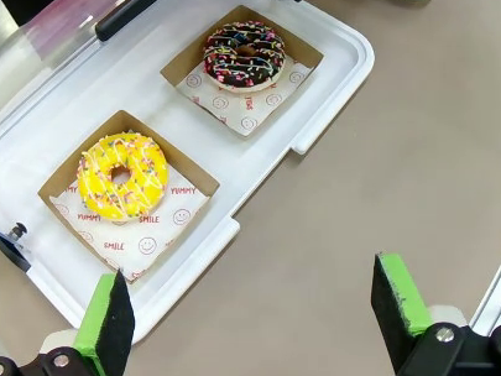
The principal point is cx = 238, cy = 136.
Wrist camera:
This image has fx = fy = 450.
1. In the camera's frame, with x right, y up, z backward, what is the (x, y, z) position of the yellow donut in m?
(-0.112, -0.016, -0.445)
